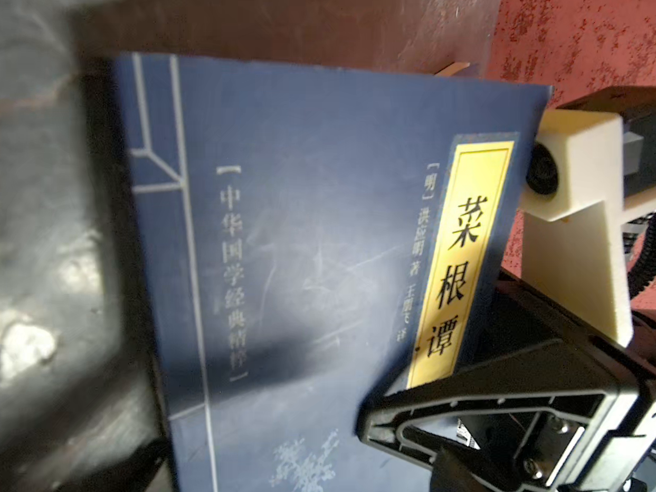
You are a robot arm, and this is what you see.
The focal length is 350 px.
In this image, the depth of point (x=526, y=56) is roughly 567 millimeters.
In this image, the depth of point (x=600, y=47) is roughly 530 millimeters.
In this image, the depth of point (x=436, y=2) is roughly 232 millimeters.
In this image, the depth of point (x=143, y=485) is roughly 75 millimeters.
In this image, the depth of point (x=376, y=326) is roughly 115 millimeters.
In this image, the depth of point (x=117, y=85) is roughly 52 millimeters.
